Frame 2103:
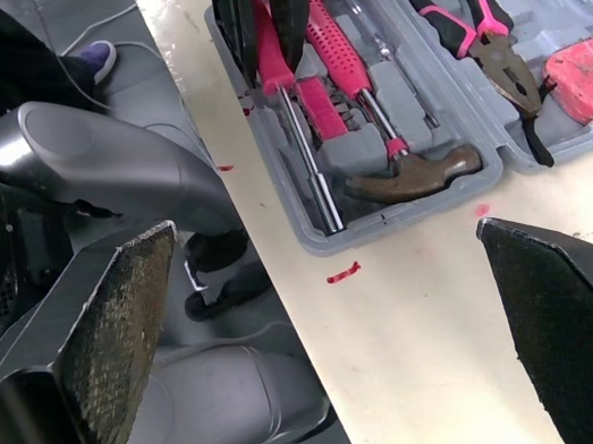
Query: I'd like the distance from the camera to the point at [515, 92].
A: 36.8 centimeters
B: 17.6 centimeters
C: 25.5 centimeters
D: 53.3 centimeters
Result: C
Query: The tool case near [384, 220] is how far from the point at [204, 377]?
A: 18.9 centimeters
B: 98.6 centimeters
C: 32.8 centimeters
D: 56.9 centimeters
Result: A
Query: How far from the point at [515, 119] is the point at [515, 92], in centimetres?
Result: 1.9 centimeters
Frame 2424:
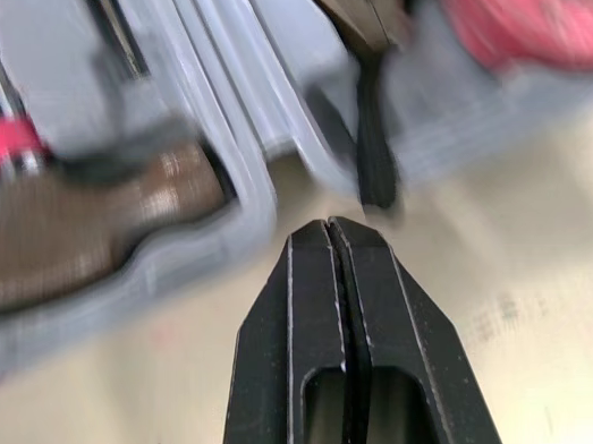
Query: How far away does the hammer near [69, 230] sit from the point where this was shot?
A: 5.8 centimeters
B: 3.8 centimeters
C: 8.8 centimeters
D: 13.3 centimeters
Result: C
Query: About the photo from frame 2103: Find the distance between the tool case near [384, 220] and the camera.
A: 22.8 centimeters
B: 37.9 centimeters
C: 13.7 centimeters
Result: A
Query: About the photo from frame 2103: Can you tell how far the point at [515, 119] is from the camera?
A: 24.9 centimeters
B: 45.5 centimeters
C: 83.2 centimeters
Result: A
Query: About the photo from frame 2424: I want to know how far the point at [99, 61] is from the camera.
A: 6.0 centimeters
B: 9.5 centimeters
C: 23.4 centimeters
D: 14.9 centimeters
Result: B
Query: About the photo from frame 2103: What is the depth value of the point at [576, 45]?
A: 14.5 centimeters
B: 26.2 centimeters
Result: B
